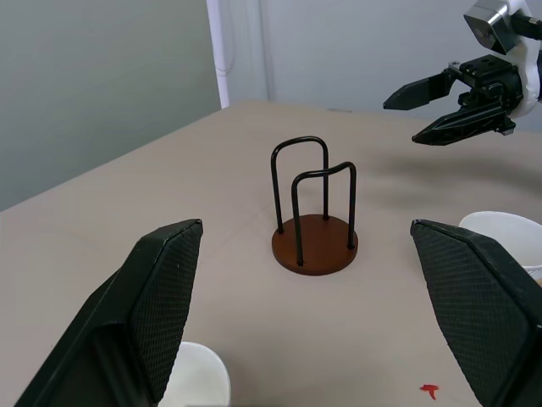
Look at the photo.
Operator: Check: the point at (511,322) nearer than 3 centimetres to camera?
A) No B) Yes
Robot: A
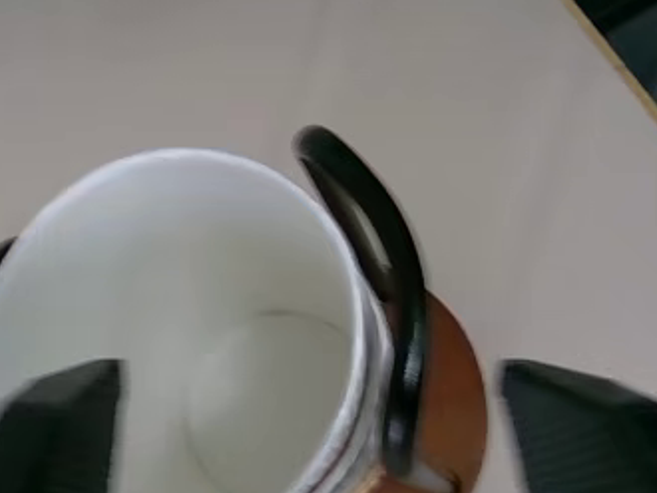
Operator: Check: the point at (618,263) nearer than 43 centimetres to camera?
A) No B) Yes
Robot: B
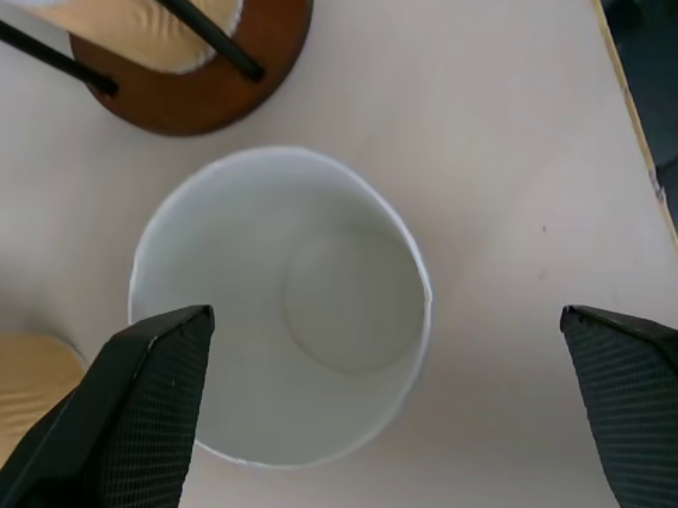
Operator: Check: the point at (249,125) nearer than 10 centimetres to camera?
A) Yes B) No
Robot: B
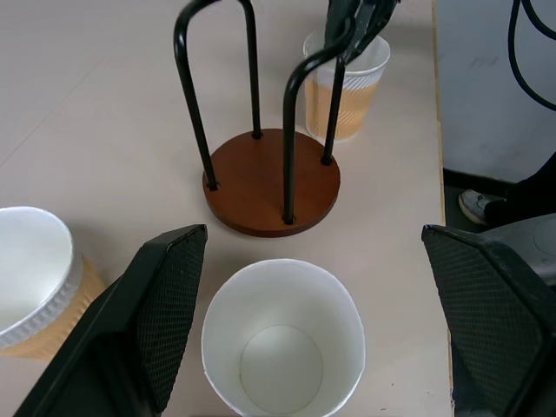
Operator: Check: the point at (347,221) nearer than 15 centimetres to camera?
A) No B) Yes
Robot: A
